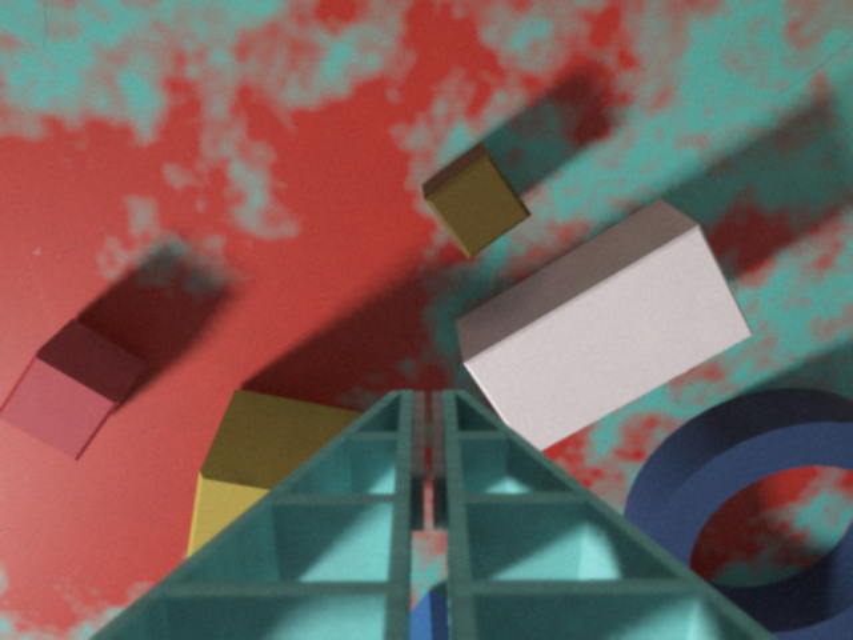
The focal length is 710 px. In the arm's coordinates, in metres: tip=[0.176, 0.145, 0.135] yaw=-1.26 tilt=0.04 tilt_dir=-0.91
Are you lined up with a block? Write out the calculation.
Block: at (475, 200)
Spot straight below the gripper: (410, 203)
Offset right in the image: about 0.019 m
Offset up in the image: about 0.007 m
Image right, in the arm's axes = (cos(yaw), sin(yaw)) = (cos(-1.26), sin(-1.26)) = (0.306, -0.952)
Image up, in the arm's axes = (-sin(yaw), cos(yaw)) = (0.952, 0.306)
Move = offset right * image right + offset up * image up = 0.019 * (0.306, -0.952) + 0.007 * (0.952, 0.306) = (0.012, -0.016) m
Goal = tip + move = (0.176, 0.145) + (0.012, -0.016) = (0.188, 0.129) m
Length of the move = sqrt(0.012^2 + (-0.016)^2) = 0.02000 m
Lined up (within 0.02 m)? 0.02000 >= 0.02, so no
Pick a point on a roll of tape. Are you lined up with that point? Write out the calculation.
Roll of tape: at (736, 460)
Spot straight below the gripper: (410, 203)
Offset right in the image: about 0.108 m
Offset up in the image: about -0.084 m
Image right, in the arm's axes = (cos(yaw), sin(yaw)) = (cos(-1.26), sin(-1.26)) = (0.306, -0.952)
Image up, in the arm's axes = (-sin(yaw), cos(yaw)) = (0.952, 0.306)
Move = offset right * image right + offset up * image up = 0.108 * (0.306, -0.952) + (-0.084) * (0.952, 0.306) = (-0.047, -0.129) m
Goal = tip + move = (0.176, 0.145) + (-0.047, -0.129) = (0.129, 0.016) m
Length of the move = sqrt((-0.047)^2 + (-0.129)^2) = 0.137 m
Lined up (within 0.02 m)? 0.137 >= 0.02, so no
